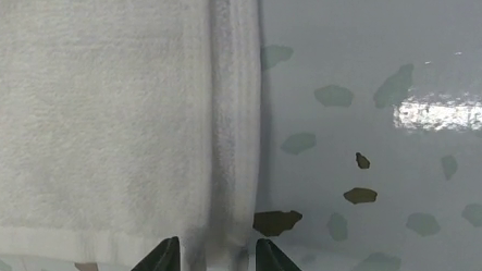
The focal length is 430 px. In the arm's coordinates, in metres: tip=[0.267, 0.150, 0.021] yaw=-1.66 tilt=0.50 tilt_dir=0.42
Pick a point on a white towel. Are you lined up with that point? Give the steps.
White towel: pixel (63, 79)
Spot straight below the gripper: (224, 234)
Gap right in the image ≈ -0.058 m
Gap up in the image ≈ 0.054 m
Image right, in the arm's axes = (cos(yaw), sin(yaw)) = (cos(-1.66), sin(-1.66)) = (-0.089, -0.996)
Image up, in the arm's axes = (-sin(yaw), cos(yaw)) = (0.996, -0.089)
Move = gap right × image right + gap up × image up = -0.058 × (-0.089, -0.996) + 0.054 × (0.996, -0.089) = (0.059, 0.053) m
New position = tip + move = (0.267, 0.150) + (0.059, 0.053) = (0.326, 0.203) m
Distance to move = √(0.059² + 0.053²) = 0.079 m
Lined up (within 0.02 m)? 0.079 ≥ 0.02, so no
